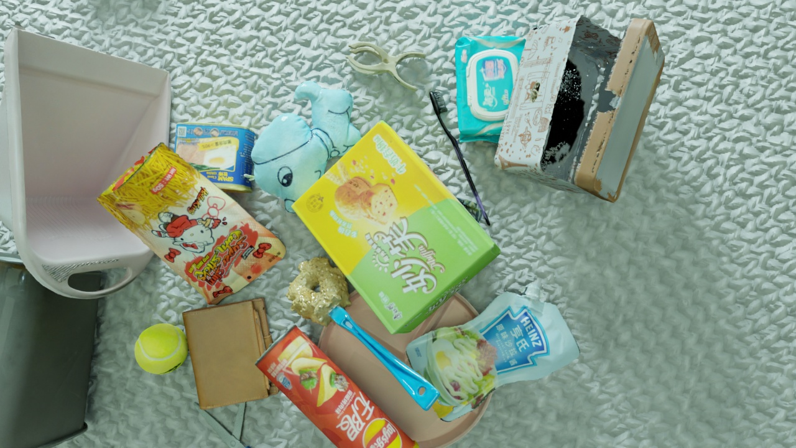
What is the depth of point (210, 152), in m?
0.71
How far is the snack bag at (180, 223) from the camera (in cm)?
70.8
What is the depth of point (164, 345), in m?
0.71
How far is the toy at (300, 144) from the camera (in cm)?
73.1
